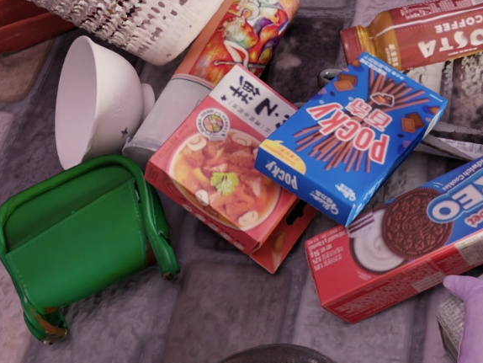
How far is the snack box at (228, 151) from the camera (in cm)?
61.0
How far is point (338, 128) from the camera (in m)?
0.59
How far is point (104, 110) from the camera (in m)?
0.65
